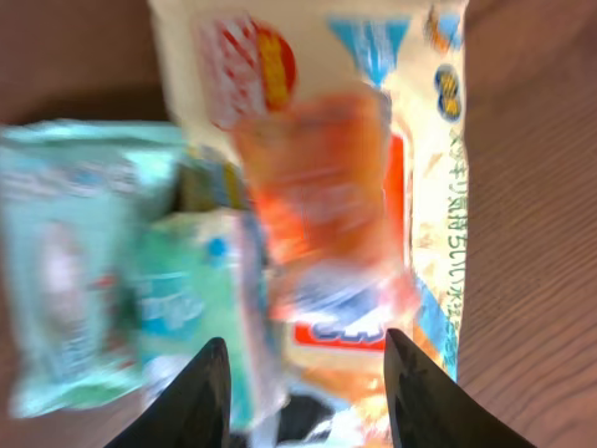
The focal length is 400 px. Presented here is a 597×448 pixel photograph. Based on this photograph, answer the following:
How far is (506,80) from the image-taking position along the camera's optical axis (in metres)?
0.203

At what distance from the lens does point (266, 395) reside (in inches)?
5.73

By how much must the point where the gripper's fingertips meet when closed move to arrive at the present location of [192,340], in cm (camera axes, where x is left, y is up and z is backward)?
(3.6, -0.5, -4.2)

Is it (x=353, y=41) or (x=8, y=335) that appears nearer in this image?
(x=353, y=41)

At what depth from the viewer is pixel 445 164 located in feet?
0.485

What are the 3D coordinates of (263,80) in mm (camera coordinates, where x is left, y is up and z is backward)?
(13, 51, -143)

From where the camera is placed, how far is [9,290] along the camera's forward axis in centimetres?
18.2

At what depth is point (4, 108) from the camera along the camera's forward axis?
0.569 feet

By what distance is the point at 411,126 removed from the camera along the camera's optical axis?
0.475 feet

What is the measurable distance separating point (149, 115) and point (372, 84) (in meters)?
0.101

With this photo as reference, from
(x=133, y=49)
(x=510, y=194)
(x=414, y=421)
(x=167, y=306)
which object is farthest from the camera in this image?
(x=510, y=194)

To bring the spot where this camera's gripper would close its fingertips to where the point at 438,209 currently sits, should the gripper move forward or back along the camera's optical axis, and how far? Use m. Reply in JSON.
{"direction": "forward", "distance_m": 0.054}

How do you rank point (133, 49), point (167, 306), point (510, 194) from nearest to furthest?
1. point (167, 306)
2. point (133, 49)
3. point (510, 194)

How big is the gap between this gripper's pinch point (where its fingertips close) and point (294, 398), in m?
0.066

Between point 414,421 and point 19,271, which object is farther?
point 19,271

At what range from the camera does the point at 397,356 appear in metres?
0.080

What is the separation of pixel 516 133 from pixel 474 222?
0.050 m

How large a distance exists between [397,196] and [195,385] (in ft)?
0.331

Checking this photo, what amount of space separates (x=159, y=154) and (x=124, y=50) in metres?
0.064

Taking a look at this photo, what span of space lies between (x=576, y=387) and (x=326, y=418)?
16.8cm

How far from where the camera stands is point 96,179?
0.143 metres

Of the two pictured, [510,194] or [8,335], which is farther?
[510,194]

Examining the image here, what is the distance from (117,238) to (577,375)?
9.99 inches

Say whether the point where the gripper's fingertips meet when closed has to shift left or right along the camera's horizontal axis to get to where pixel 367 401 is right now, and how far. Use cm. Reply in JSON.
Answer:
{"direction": "right", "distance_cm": 2.7}

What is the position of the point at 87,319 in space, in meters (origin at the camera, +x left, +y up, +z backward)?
(0.078, -0.035, -0.149)

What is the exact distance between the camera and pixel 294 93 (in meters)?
0.143

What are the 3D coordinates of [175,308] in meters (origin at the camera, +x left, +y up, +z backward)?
(0.042, -0.029, -0.137)
